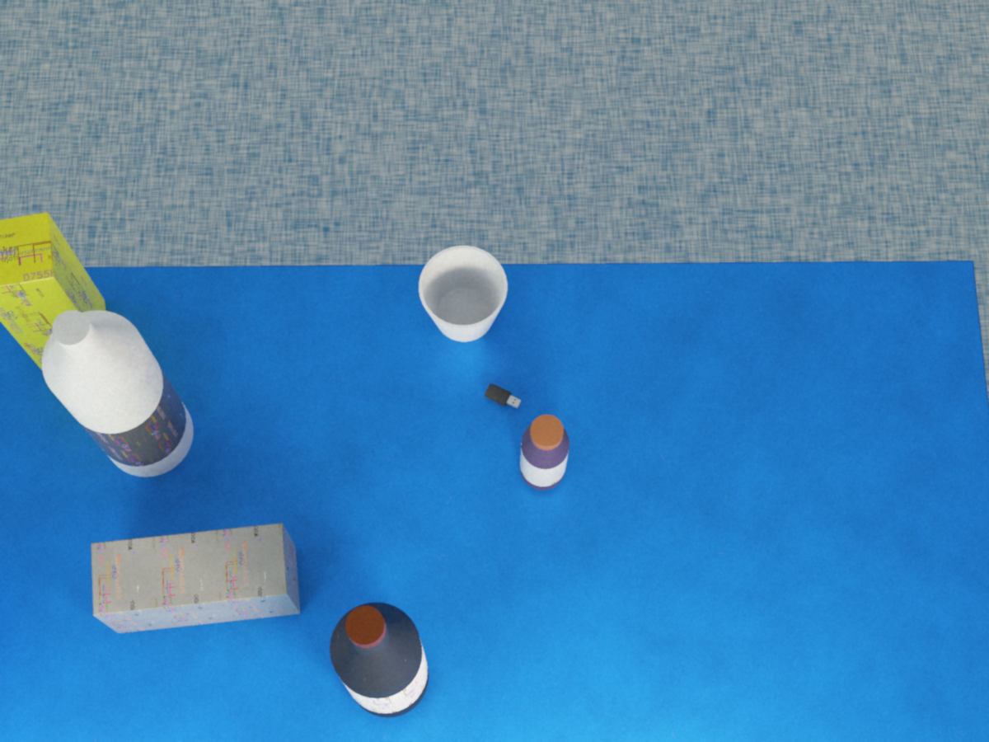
Is the cup near column 463, row 291 less than 3 m out from the lens? Answer: yes
What's the depth of pixel column 505, row 402 in this frame in m? Answer: 1.59 m
What's the depth of the bottle near column 544, row 453 in this frame in m? Answer: 1.47 m
Range to the plug near column 501, row 396 in m? Answer: 1.59 m
Estimate the distance between the camera and pixel column 435, row 263. Give it in m. Answer: 1.58 m
